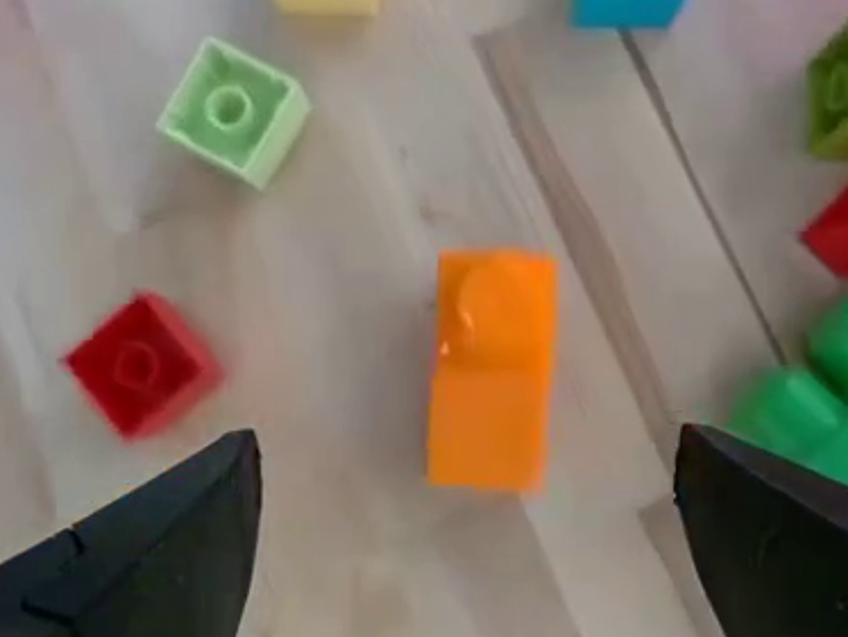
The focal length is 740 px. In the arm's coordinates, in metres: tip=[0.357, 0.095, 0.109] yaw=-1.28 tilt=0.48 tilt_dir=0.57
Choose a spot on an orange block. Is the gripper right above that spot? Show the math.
Orange block: at (490, 368)
Where the gripper would land: (503, 447)
Gap right in the picture ≈ -0.003 m
Gap up in the picture ≈ 0.021 m
Picture right, in the arm's axes = (cos(yaw), sin(yaw)) = (cos(-1.28), sin(-1.28)) = (0.287, -0.958)
Picture up, in the arm's axes = (-sin(yaw), cos(yaw)) = (0.958, 0.287)
Move = gap right × picture right + gap up × picture up = -0.003 × (0.287, -0.958) + 0.021 × (0.958, 0.287) = (0.019, 0.009) m
Target = tip + move = (0.357, 0.095) + (0.019, 0.009) = (0.376, 0.104) m
Distance to move = √(0.019² + 0.009²) = 0.021 m
Lined up (within 0.02 m)? 0.021 ≥ 0.02, so no
